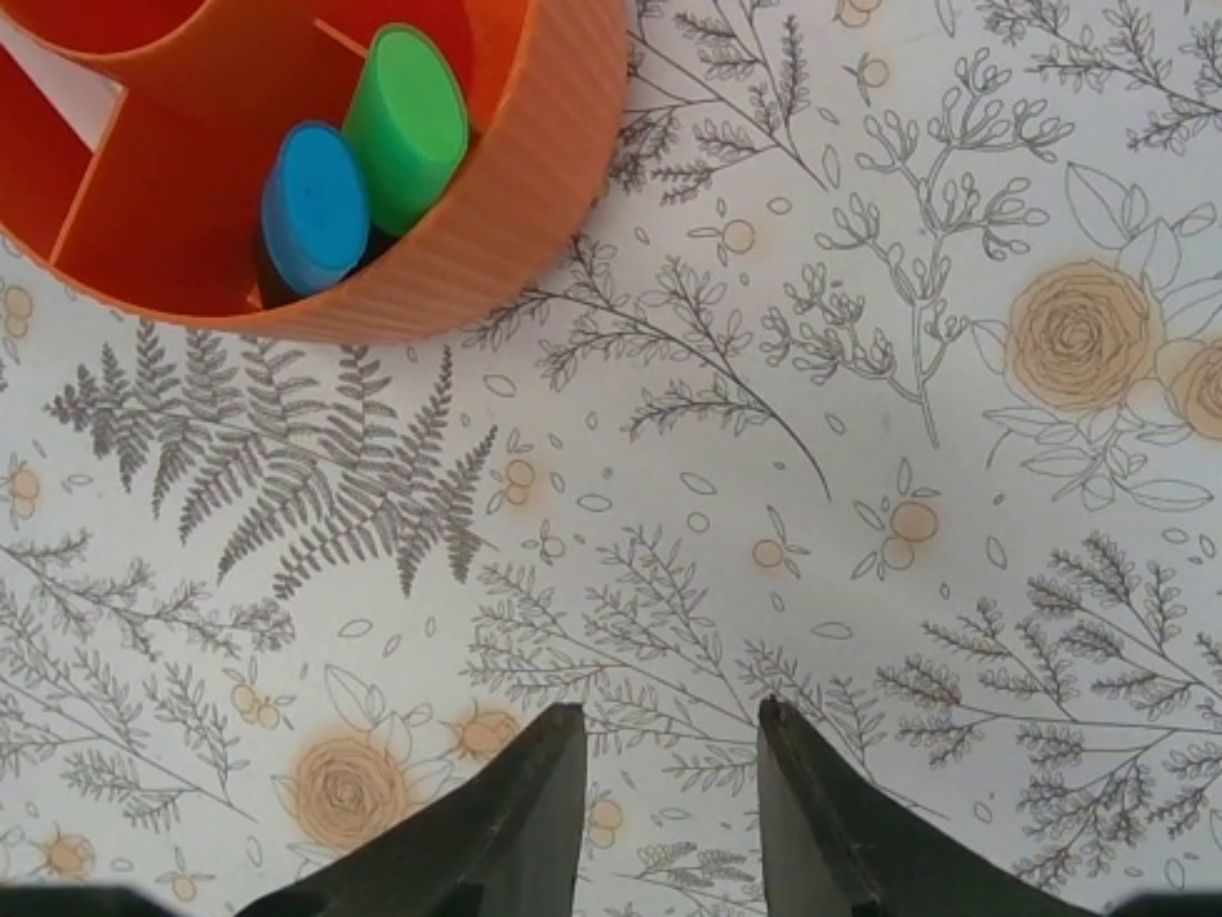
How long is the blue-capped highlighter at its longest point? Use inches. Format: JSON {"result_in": 1.3}
